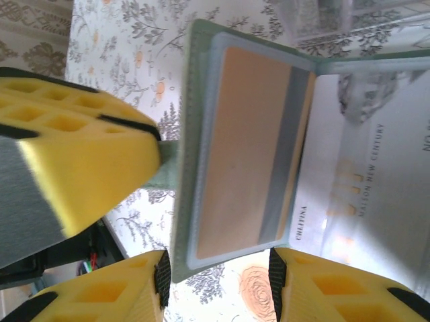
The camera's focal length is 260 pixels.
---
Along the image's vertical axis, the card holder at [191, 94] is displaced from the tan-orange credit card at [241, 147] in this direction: up.
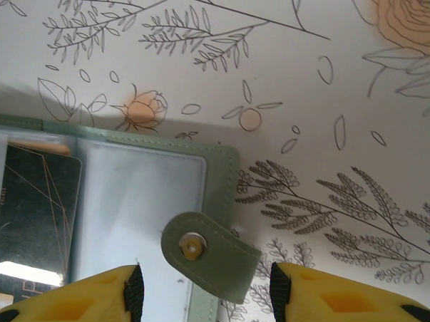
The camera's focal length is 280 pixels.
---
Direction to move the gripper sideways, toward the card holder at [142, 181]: left.
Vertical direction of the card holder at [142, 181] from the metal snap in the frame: up
